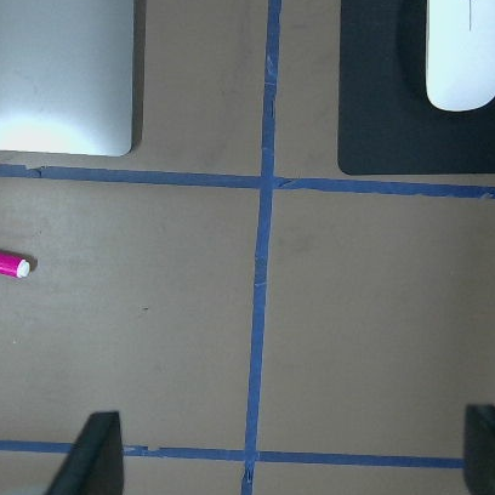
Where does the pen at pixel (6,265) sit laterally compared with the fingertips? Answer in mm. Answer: 206 mm to the left.
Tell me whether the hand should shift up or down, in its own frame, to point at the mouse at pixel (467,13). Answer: Up.
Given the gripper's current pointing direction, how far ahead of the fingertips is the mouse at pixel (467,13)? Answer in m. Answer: Roughly 0.261 m.
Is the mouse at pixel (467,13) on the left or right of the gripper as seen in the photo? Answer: Right.
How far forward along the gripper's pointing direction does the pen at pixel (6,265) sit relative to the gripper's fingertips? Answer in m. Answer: Roughly 0.289 m.
